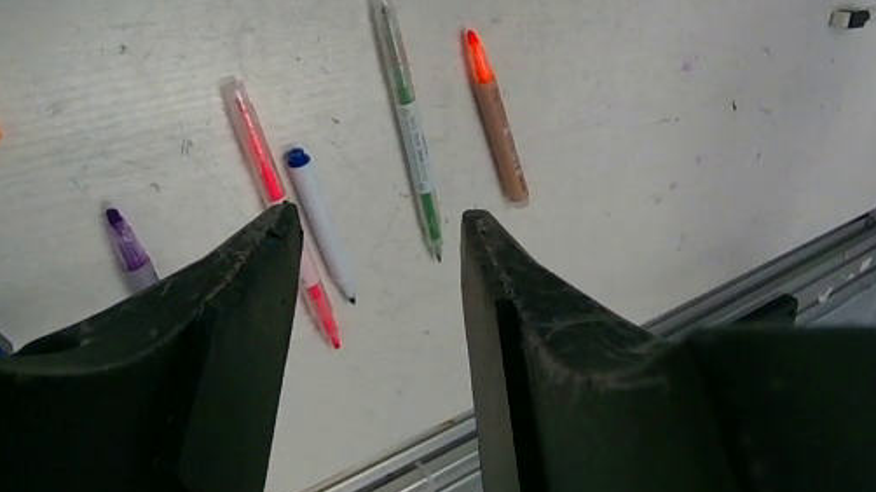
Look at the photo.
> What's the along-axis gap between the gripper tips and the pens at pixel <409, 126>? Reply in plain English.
The approach-axis offset between the TCP and the pens at pixel <409, 126> is 4.9 inches.
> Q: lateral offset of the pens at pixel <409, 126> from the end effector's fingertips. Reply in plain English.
With respect to the gripper tips, the lateral displacement of the pens at pixel <409, 126> is 0.3 inches to the right.
